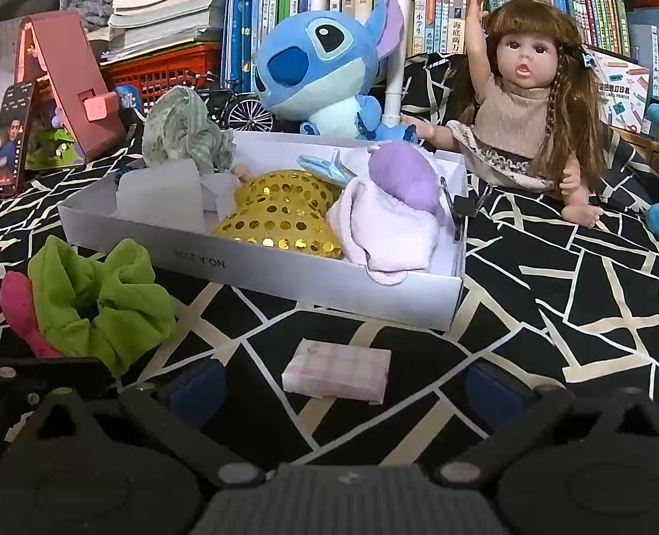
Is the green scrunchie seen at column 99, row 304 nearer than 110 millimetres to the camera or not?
No
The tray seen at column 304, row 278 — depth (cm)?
The tray seen at column 304, row 278 sits about 20.2 centimetres away.
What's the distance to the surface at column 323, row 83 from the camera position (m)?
The depth is 0.363 metres.
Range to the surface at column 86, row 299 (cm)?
It's 15.9 centimetres away.
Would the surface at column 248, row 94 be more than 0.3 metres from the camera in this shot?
Yes
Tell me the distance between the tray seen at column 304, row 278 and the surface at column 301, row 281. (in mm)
roughly 3 millimetres
